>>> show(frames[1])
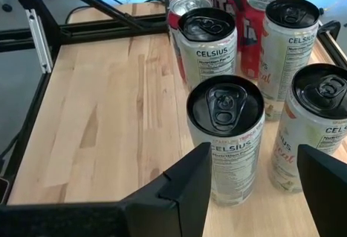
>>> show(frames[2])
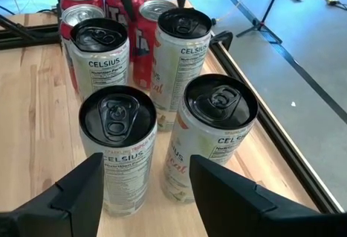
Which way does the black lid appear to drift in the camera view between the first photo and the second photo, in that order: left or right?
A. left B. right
A
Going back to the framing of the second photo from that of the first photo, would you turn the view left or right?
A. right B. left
A
